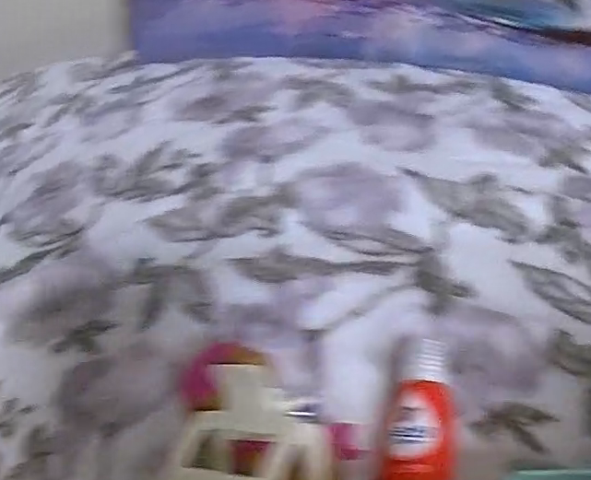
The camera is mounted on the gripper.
- straight-line distance the spot at pixel [466, 395] to the spot at pixel [395, 437] (millimeters): 43
- range the spot at pixel [340, 427] to the spot at pixel [228, 47] (millimeters): 342
- Euclidean distance the spot at pixel [544, 256] to the spot at pixel [587, 395] (millimeters): 82
